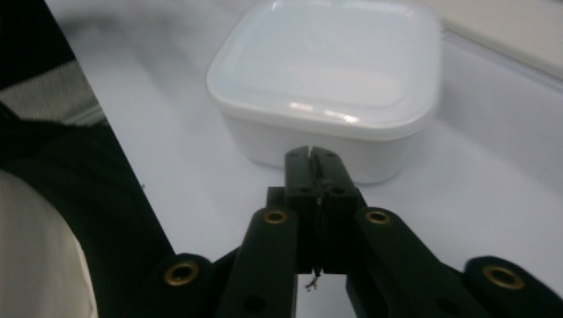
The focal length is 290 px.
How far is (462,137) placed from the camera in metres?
0.194

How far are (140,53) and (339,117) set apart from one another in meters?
0.247

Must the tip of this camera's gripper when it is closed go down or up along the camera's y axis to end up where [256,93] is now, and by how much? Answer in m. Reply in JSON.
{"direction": "up", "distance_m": 0.041}

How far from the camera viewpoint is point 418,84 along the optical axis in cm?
13.7

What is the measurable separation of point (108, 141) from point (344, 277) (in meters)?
0.261

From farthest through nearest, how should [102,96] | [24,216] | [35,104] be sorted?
1. [35,104]
2. [102,96]
3. [24,216]

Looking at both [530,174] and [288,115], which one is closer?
[288,115]

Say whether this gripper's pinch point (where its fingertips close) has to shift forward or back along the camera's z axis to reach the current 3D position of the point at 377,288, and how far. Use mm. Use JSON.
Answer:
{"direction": "back", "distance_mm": 48}

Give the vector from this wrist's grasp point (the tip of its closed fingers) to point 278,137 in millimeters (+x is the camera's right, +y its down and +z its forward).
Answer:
(-10, -21, 50)

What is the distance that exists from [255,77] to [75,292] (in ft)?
0.562

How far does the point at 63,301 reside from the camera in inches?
6.74

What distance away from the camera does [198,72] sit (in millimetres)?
263

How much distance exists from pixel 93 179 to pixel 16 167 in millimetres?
74

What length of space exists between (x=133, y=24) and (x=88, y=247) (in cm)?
25.2

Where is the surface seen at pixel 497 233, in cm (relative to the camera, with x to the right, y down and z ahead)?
(11.9, 4.1, 15.7)

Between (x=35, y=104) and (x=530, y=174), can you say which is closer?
(x=530, y=174)

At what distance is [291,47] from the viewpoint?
0.164 metres

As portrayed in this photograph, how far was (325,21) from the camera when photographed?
0.175 m

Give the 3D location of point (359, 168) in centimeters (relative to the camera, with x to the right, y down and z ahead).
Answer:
(4.6, 0.5, 16.7)

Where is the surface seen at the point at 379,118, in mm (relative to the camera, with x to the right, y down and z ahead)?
(45, -19, 131)

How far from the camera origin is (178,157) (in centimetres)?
21.1

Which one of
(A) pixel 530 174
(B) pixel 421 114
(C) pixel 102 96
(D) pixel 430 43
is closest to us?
(B) pixel 421 114

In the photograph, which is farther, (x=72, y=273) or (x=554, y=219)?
(x=72, y=273)

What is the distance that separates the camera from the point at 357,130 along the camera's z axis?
0.135 meters

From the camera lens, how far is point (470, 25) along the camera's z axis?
23.5 centimetres

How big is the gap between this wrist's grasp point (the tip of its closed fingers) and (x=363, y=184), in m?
0.082
